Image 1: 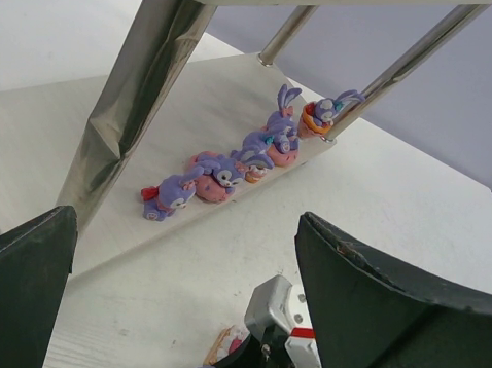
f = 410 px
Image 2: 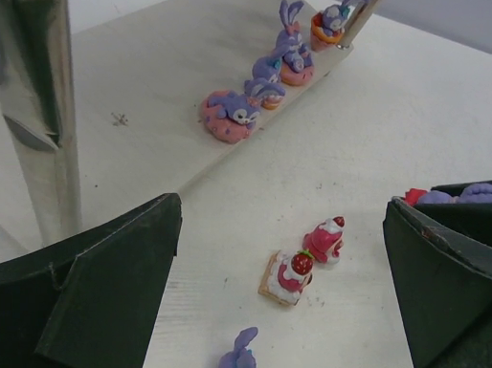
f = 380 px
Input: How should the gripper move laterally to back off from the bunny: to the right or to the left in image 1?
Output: right
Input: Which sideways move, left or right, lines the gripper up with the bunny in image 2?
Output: right
